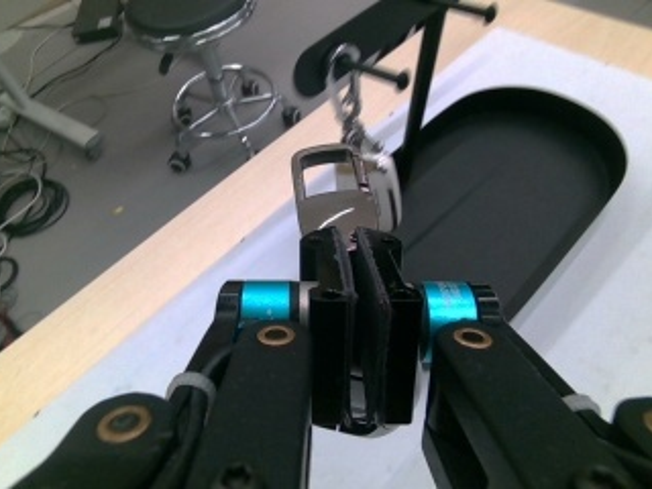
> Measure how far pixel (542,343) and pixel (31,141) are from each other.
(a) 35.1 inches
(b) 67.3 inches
(b)
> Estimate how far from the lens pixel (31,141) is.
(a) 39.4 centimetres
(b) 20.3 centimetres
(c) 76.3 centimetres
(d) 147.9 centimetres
(d)
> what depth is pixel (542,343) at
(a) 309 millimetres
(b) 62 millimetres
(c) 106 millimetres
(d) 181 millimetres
(a)
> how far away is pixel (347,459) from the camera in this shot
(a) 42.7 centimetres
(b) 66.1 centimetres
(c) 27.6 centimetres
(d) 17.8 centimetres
(c)
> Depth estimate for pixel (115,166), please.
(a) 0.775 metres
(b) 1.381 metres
(b)
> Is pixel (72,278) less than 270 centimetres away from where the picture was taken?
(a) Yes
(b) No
(a)
